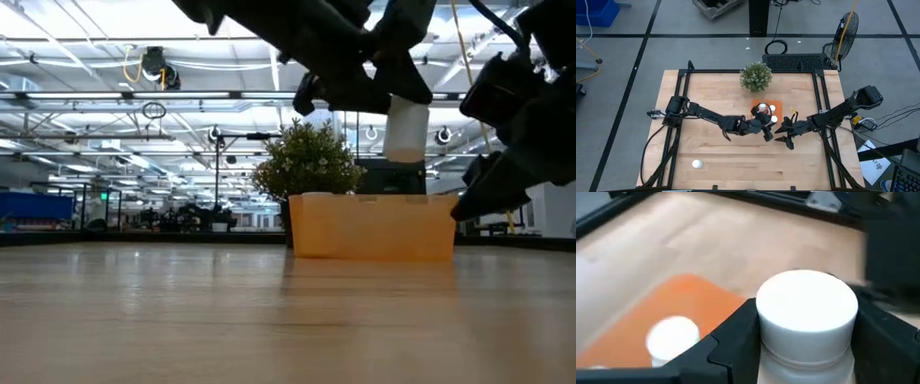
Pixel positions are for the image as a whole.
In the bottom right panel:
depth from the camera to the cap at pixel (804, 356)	8.6 cm.
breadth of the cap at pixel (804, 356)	3.0 cm.
